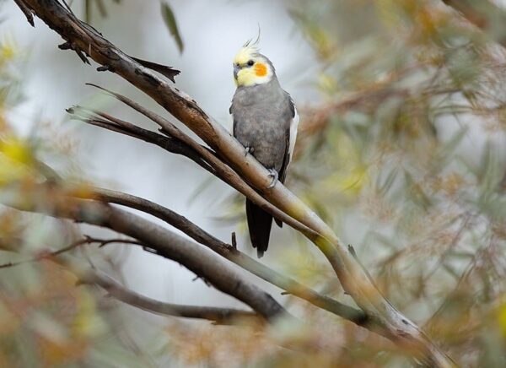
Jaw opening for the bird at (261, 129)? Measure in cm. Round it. 9
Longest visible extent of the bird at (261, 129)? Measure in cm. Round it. 31
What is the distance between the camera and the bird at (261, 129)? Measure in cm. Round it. 179
